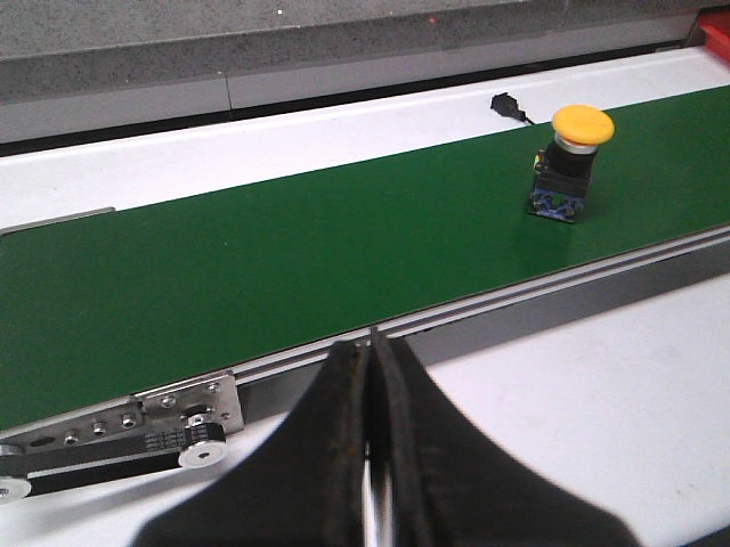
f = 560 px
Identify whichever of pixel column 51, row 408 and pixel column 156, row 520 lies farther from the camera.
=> pixel column 51, row 408
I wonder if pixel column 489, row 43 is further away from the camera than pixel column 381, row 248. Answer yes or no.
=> yes
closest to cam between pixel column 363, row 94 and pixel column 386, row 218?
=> pixel column 386, row 218
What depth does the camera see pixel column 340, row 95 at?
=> 61.4 cm
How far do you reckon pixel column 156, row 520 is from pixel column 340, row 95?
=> 58.8 cm
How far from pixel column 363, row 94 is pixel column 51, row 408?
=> 44.5 cm
